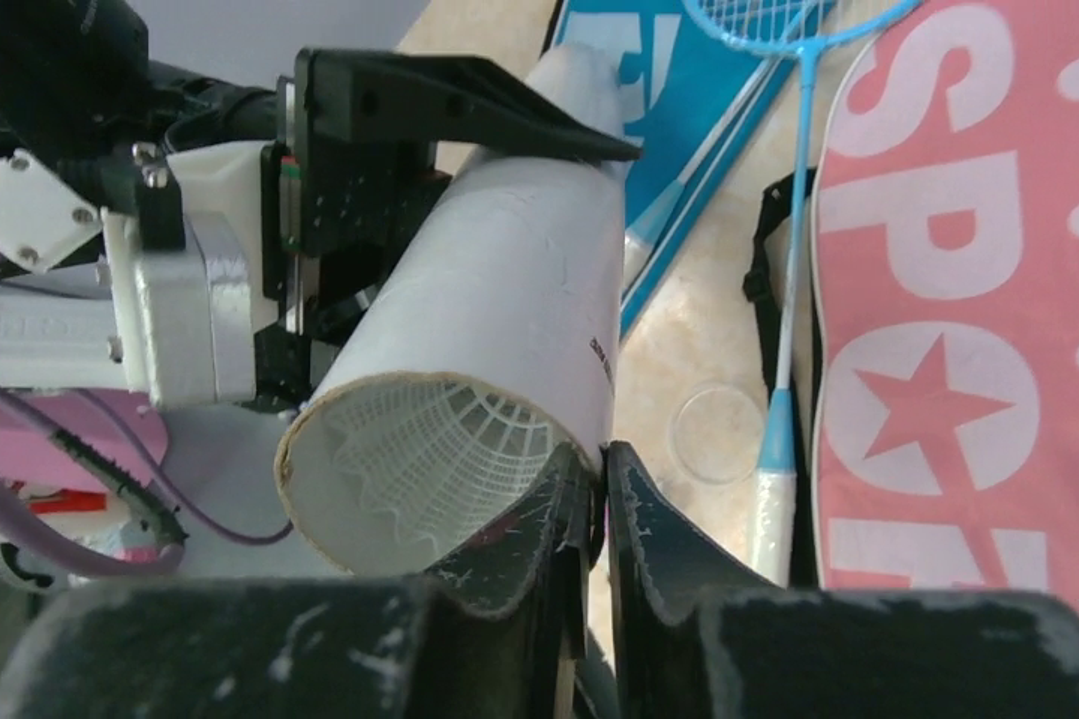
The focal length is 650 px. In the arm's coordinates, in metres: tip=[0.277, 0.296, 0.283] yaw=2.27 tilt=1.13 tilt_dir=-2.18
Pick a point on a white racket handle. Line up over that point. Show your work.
White racket handle: pixel (769, 535)
Spot straight below the gripper: (816, 476)
Offset right in the picture ≈ -0.028 m
Offset up in the picture ≈ -0.033 m
Picture right, in the arm's axes = (cos(yaw), sin(yaw)) = (cos(2.27), sin(2.27)) = (-0.644, 0.765)
Picture up, in the arm's axes = (-sin(yaw), cos(yaw)) = (-0.765, -0.644)
Move = offset right × picture right + offset up × picture up = -0.028 × (-0.644, 0.765) + (-0.033) × (-0.765, -0.644) = (0.043, 0.000) m
Target = tip + move = (0.277, 0.296) + (0.043, 0.000) = (0.320, 0.296) m
Length of the move = √(0.043² + 0.000²) = 0.043 m
Lined up already (within 0.02 m)? 0.043 ≥ 0.02, so no
